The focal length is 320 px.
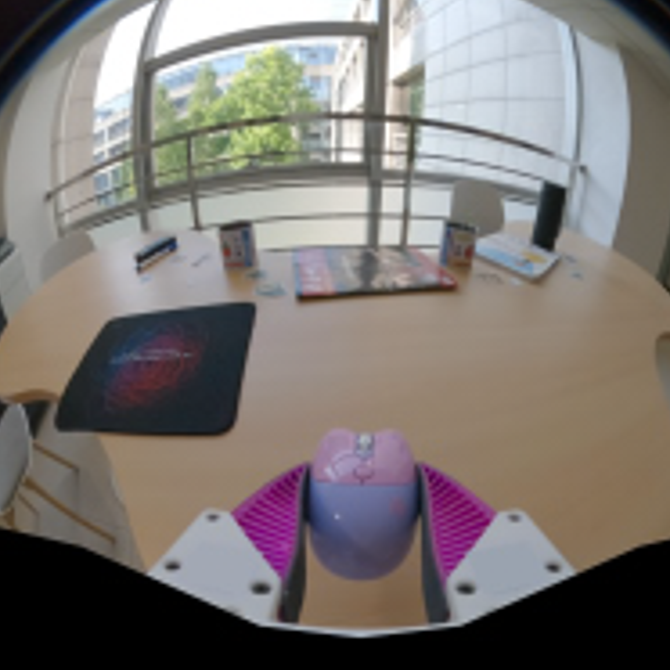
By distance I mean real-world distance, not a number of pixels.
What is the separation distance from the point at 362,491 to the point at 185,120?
2131 millimetres

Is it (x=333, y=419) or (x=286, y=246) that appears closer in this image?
(x=333, y=419)

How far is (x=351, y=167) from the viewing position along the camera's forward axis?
5.632 feet

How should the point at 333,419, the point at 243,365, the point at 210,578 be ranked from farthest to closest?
the point at 243,365, the point at 333,419, the point at 210,578

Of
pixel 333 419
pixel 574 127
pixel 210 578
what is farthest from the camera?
pixel 574 127

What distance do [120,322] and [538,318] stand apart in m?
0.712

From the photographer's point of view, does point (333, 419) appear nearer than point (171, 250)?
Yes

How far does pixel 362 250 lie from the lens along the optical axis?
0.645 metres

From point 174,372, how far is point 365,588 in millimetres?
316

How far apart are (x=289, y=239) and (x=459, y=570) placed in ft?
6.585

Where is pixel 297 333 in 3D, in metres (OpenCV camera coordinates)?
(-0.050, -0.003, 0.418)

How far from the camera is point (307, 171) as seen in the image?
1.711m

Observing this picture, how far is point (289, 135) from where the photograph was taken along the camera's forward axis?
155.8 centimetres

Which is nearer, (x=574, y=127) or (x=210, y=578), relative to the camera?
(x=210, y=578)

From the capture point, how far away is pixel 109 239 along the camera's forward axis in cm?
177.1

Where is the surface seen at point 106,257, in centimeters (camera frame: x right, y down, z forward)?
(-73.7, -25.6, 78.0)

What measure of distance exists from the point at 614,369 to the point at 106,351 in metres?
0.785

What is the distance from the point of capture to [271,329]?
1.397 feet

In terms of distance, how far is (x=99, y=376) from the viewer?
34.6cm

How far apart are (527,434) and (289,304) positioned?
37.0cm

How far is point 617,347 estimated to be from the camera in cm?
38.1

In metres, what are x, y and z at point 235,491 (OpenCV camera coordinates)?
(-0.087, 0.131, 0.234)

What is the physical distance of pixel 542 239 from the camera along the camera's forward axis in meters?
0.741
